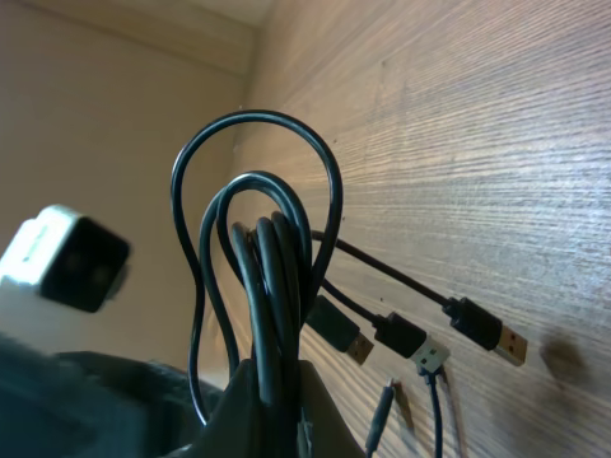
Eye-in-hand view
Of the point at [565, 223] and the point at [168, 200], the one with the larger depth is the point at [168, 200].
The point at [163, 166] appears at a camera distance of 84.7 cm.
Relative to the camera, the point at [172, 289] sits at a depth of 87.6 cm.
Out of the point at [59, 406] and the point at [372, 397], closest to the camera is the point at [59, 406].
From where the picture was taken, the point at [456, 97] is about 24.1 cm away.
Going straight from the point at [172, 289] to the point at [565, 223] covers 82.0 cm.
